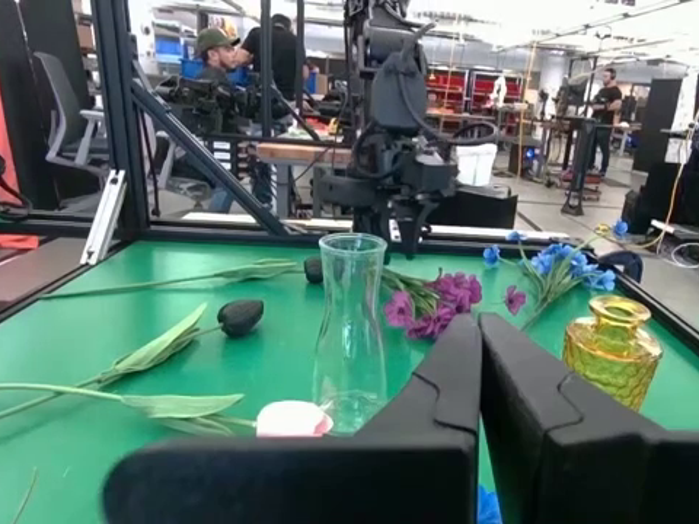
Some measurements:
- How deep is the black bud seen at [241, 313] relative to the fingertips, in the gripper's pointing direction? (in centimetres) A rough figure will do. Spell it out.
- thirty-two centimetres
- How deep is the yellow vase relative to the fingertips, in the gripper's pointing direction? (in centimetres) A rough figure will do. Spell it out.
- twenty-one centimetres
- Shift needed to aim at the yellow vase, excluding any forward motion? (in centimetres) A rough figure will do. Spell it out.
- right by thirteen centimetres, down by fourteen centimetres
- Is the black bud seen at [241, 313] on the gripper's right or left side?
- left
